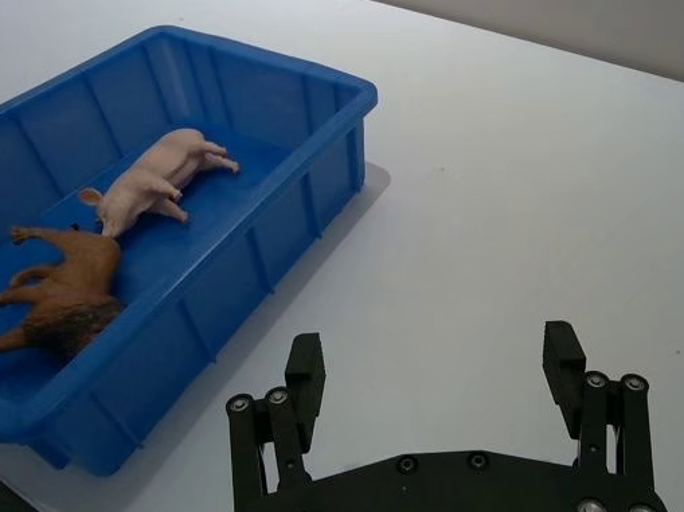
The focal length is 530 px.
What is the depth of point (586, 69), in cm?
48.3
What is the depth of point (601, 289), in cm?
30.1
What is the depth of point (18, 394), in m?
0.248
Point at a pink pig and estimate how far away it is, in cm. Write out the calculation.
Location: (147, 187)
Edge pixels: (104, 224), (222, 147)
Size in the image = √((222 − 104)² + (224 − 147)²) = 141 px
True size ≈ 8.6 cm
Distance = focal length × true size / size in the image = 530 × 8.6 / 141 = 32.3 cm
